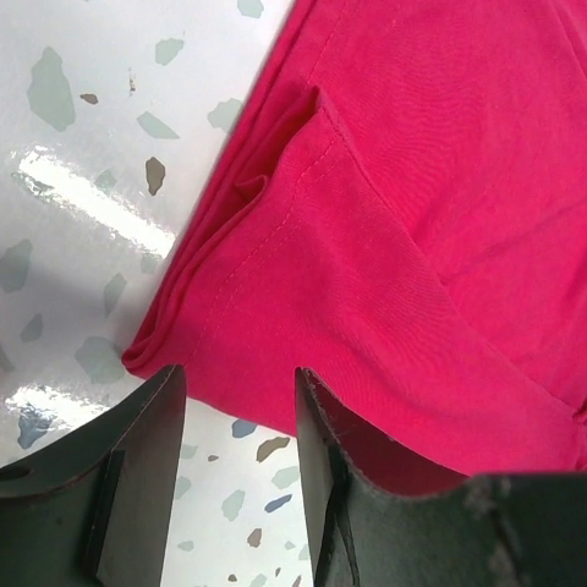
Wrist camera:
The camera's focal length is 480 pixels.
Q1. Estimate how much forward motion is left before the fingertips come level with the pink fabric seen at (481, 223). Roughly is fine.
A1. Around 0.13m

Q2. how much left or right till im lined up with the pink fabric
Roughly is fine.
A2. 0.13m right

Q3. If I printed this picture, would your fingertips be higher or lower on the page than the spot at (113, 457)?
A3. Higher

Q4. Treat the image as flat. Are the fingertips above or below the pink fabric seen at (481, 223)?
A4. Below

